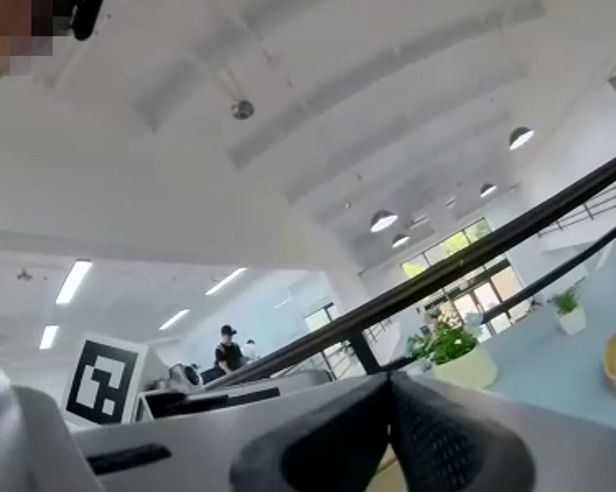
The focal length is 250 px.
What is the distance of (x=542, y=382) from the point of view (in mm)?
235

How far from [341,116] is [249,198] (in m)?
1.885

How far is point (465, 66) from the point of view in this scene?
9.973 feet

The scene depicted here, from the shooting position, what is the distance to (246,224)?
3.636m

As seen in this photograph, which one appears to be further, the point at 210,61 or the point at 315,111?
the point at 315,111

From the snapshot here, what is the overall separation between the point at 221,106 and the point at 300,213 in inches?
115.69

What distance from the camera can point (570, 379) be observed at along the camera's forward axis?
193mm

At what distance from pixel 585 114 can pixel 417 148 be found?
3.472m

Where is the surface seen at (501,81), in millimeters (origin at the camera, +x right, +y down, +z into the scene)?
(3433, -3320, 3298)

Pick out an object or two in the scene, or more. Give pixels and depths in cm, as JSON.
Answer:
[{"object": "tiny potted plant", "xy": [570, 308], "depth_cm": 27.8}]

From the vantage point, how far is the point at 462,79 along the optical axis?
3.276 m

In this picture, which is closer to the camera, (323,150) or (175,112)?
(175,112)

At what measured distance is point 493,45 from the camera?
103.95 inches

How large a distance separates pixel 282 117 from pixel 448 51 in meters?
2.681

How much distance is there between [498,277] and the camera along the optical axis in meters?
5.824

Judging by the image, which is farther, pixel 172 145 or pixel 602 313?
pixel 172 145

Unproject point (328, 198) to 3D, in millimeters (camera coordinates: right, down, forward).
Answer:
(418, -1030, 5385)

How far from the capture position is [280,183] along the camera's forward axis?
4.565 meters
